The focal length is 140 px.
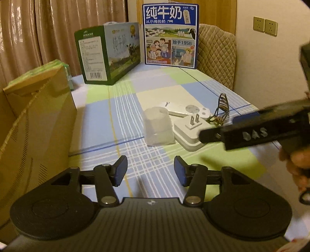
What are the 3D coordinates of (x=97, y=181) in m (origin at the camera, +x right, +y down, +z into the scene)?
(-0.032, 0.034, 0.077)

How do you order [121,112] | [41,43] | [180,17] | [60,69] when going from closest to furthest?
[60,69] < [121,112] < [180,17] < [41,43]

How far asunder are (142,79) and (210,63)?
44.6 centimetres

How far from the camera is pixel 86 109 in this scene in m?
0.35

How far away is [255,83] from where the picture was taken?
70.8 centimetres

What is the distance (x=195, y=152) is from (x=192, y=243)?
209 mm

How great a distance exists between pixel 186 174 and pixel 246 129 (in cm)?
6.4

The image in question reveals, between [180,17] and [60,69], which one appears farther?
[180,17]

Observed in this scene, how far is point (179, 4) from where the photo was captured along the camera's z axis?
39.9 centimetres

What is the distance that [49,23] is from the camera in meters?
0.81

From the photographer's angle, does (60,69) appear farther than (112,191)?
Yes

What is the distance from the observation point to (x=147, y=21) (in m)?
0.48

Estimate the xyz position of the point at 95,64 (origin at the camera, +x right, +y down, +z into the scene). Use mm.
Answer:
(-182, -190, 413)

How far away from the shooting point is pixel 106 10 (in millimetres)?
988

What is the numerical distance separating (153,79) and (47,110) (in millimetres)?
365

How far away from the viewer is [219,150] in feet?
0.77

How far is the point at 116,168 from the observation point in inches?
4.18

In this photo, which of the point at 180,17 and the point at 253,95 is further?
the point at 253,95

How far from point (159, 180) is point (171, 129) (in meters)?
0.11

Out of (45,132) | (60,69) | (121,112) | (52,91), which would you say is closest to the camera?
(45,132)

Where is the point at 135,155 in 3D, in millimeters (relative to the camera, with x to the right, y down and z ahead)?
(-26, 53, 237)

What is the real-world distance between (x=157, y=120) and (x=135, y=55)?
1.325ft

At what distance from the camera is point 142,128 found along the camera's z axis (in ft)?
0.94
